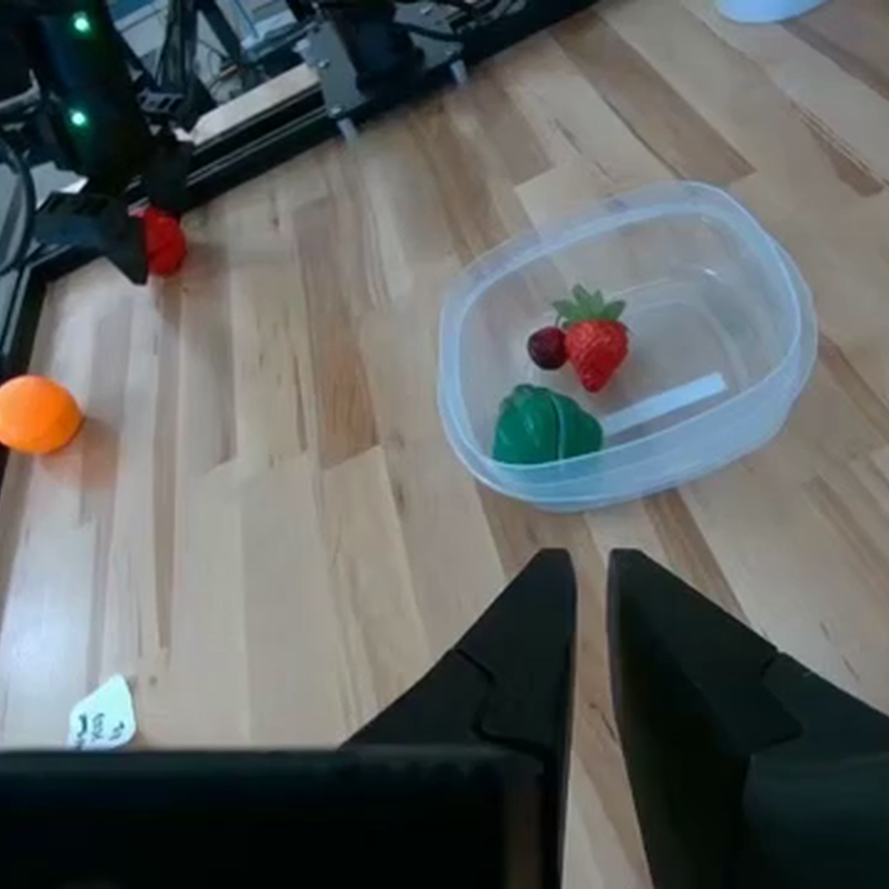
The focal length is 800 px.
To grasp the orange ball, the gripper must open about 5.4 centimeters.
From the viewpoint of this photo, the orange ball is 51.8 centimeters away.
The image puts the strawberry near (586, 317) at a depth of 41.1 centimeters.
